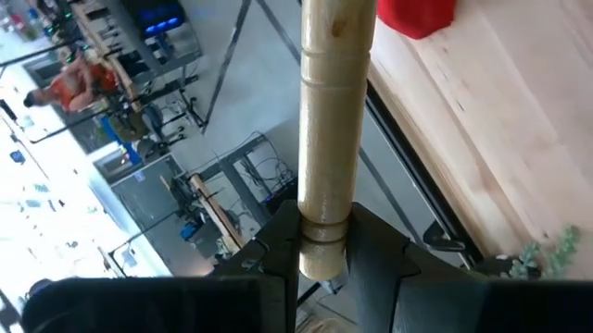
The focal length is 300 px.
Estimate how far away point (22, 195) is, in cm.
353.1
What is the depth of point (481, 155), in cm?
38.8
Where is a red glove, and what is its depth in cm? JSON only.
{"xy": [417, 18], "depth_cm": 29.9}
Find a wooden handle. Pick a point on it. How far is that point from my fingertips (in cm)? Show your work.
Where the fingertips would meet: at (326, 221), depth ≈ 11.0 cm
Wooden handle: at (338, 19), depth ≈ 6.3 cm
Ahead = object depth - fingertip depth = 6.3 - 11.0 = -4.7 cm
Right of the fingertips ≈ -0.2 cm
Down from the fingertips ≈ -5.0 cm
Distance = √(ahead² + right² + down²) = √((-4.7)² + (-0.2)² + (-5.0)²) = 6.9 cm
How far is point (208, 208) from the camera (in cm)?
273.7
